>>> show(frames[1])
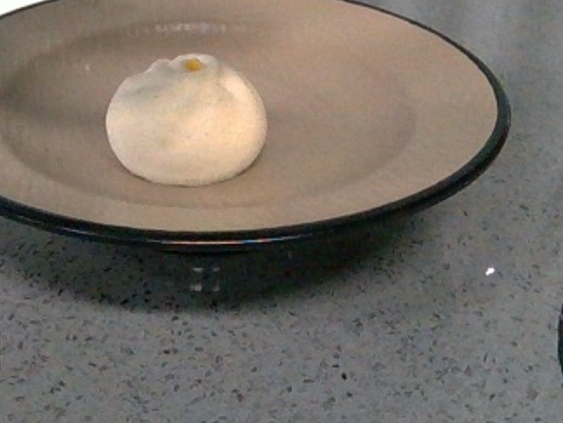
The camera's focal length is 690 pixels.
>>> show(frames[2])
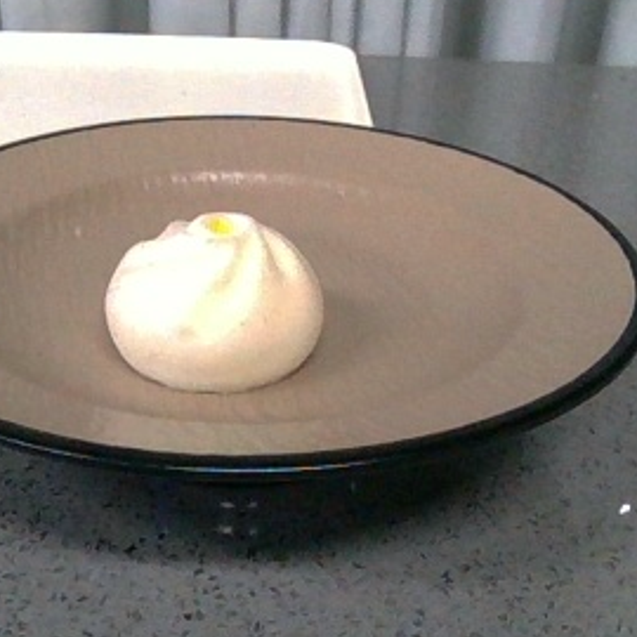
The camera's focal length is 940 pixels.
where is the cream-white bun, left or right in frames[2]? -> Left
